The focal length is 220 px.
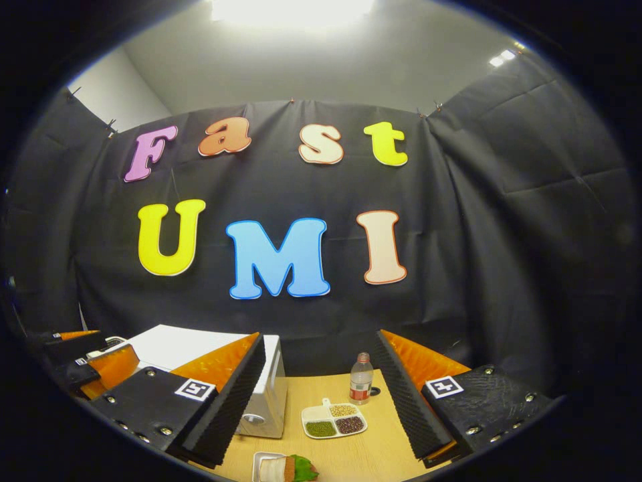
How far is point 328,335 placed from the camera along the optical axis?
0.70m

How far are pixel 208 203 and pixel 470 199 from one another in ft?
3.48

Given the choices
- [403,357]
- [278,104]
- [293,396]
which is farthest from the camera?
[278,104]

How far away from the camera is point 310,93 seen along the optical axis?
1498 millimetres

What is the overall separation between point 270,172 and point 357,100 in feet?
4.89

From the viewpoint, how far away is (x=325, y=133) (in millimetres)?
842

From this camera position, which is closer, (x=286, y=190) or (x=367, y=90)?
(x=286, y=190)

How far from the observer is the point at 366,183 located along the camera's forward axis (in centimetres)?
81.7

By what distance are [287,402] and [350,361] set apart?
30.9 centimetres

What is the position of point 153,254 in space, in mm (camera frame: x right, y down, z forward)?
(-640, 55, 633)

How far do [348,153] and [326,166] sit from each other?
0.13 m

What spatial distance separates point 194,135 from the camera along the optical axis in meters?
0.74

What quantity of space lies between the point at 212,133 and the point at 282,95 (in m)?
1.20

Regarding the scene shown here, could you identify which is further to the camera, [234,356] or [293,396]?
[293,396]

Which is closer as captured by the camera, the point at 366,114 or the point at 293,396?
the point at 293,396

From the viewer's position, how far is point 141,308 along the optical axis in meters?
0.58

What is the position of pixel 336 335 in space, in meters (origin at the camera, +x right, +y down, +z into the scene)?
(0.056, 0.383, 0.703)

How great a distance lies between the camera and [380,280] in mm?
752

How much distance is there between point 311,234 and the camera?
0.75 metres

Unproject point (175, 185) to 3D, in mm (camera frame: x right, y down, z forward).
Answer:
(-584, -260, 691)

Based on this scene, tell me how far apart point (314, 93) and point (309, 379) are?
7.402 feet

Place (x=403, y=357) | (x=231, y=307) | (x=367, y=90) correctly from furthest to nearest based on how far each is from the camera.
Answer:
(x=367, y=90)
(x=231, y=307)
(x=403, y=357)

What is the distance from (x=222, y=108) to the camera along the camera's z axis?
0.79 meters
